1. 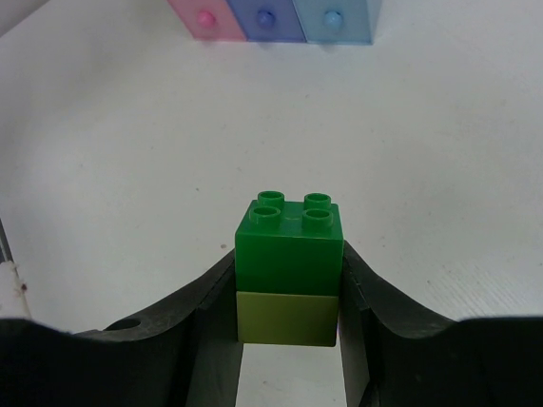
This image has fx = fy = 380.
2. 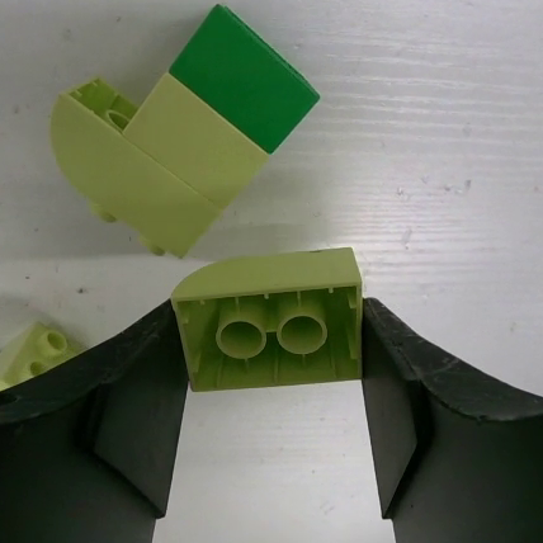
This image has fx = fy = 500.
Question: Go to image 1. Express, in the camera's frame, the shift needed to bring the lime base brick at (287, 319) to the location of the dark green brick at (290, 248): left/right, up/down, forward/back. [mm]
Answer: 1 right / 23 up / 8 back

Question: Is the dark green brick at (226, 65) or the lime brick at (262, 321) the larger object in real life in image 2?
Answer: lime brick

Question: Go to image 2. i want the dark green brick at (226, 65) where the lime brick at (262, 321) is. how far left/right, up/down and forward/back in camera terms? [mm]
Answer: 7 right / 61 down / 13 forward

